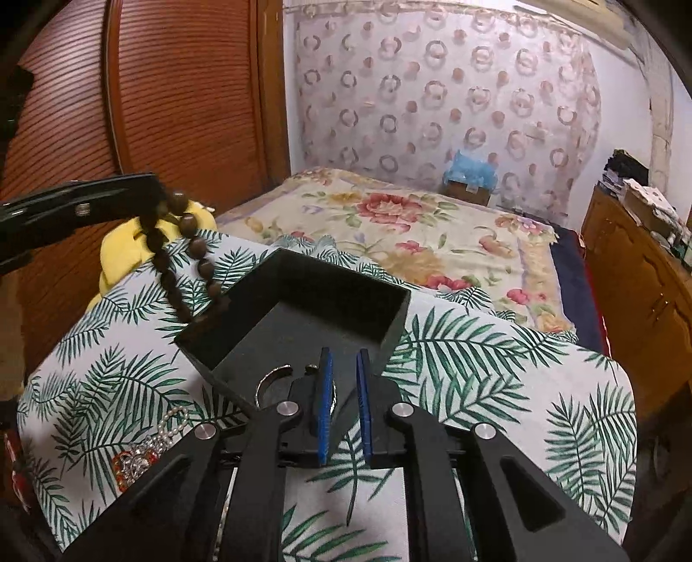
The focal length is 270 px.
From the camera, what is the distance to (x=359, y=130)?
1.777m

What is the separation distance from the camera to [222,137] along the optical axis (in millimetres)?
905

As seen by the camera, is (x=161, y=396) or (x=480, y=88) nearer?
(x=161, y=396)

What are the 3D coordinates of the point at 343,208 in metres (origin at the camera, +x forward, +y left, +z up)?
(1.079, 0.006, 0.352)

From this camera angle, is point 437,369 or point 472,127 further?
point 472,127

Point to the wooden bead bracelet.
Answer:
[190, 242]

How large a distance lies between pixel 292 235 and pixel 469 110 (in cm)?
153.9

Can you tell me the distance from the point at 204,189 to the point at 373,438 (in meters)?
1.139

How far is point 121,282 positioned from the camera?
305 millimetres

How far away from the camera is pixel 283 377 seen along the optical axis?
20.0cm

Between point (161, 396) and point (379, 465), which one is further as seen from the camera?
point (161, 396)

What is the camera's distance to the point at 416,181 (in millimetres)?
1861

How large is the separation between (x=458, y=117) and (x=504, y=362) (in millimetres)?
1878

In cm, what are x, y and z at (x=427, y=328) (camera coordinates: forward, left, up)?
(23.6, -7.6, -3.4)

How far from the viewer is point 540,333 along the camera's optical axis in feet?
0.708

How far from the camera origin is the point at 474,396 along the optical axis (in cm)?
18.2

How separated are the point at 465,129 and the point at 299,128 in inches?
52.55

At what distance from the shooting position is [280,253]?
0.777 ft

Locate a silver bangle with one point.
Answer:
[270, 378]
